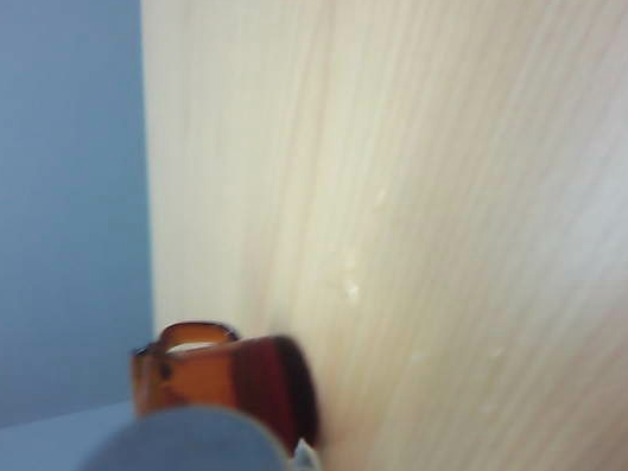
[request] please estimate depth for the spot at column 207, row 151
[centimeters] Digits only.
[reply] 32.4
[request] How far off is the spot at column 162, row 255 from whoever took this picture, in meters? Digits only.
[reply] 0.573
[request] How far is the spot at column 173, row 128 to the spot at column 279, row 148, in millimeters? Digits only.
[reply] 234
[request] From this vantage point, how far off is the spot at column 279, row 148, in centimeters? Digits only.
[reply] 20.9
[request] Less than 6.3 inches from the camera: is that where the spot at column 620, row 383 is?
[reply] Yes
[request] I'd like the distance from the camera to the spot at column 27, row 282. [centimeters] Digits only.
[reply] 175.1
